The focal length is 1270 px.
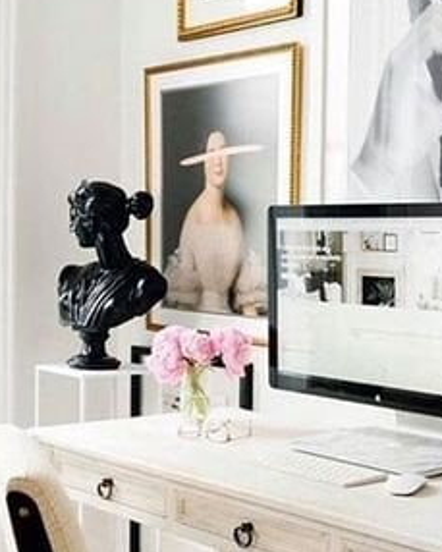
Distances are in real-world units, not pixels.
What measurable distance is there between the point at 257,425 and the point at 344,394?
0.88ft

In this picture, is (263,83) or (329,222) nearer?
(329,222)

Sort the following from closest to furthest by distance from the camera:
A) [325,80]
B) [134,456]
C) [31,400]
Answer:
1. [134,456]
2. [325,80]
3. [31,400]

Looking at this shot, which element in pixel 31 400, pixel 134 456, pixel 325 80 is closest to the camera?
pixel 134 456

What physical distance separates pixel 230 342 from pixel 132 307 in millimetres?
577

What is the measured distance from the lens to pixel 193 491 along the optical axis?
7.39 feet

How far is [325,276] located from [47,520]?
38.2 inches

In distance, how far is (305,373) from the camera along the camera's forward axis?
2.65 metres

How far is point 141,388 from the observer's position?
3.60 metres

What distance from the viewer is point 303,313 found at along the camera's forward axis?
2649 mm

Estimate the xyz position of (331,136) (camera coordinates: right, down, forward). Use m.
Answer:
(0.25, -0.32, 2.96)

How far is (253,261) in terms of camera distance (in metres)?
3.20

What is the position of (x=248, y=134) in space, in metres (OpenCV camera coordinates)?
(0.07, -0.35, 3.20)

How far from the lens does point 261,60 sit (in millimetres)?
3152

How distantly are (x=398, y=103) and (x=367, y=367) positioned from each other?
615mm

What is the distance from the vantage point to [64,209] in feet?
11.9

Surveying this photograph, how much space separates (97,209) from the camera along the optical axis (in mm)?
3147

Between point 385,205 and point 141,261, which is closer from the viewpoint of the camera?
point 385,205

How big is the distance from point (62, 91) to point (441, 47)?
1.29 m

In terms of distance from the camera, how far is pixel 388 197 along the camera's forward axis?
9.11ft

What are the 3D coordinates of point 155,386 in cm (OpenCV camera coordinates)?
(-19, 31, 357)

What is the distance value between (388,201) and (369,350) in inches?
14.6

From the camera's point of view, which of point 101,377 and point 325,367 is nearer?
point 325,367
